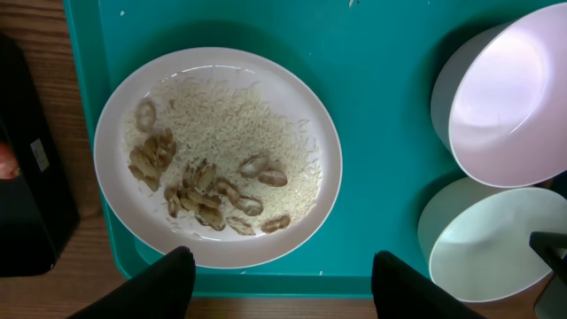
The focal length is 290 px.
Taking x to grow rightward, would the offset dx = x_object - x_centre for the top bowl @ column 499, row 97 be negative or positive? Answer: positive
If the image were rotated a full 360 degrees, which side would the top bowl @ column 499, row 97 be on, left or right? Answer: right
